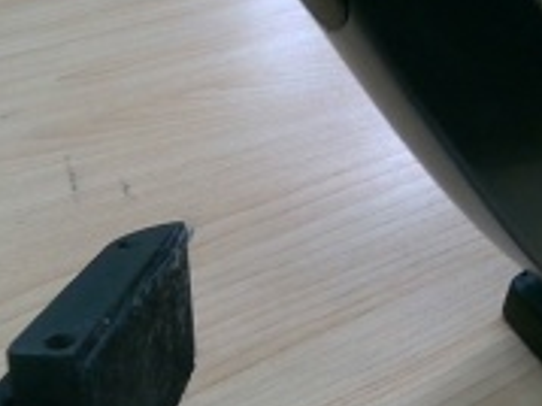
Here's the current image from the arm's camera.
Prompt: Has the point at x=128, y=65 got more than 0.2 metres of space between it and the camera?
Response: yes

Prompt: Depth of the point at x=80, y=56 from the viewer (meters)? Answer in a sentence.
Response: That's 0.404 metres.

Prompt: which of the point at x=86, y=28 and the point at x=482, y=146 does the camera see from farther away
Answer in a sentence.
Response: The point at x=86, y=28 is more distant.

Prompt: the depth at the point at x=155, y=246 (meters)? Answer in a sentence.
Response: Its depth is about 0.093 metres.

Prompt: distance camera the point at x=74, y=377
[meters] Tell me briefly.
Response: Roughly 0.068 metres.

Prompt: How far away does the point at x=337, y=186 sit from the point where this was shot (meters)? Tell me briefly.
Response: Approximately 0.285 metres.

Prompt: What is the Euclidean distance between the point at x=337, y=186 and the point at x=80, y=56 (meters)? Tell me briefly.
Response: Around 0.200 metres, point to point.

